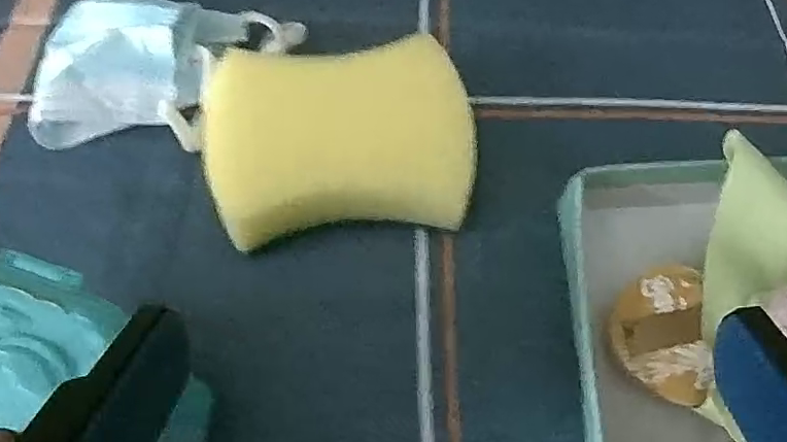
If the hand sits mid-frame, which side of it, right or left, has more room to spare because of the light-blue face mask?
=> right
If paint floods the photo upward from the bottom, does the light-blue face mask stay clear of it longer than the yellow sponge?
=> yes
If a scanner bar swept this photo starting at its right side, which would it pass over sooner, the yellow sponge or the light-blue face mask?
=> the yellow sponge
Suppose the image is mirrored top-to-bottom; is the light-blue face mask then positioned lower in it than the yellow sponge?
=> yes
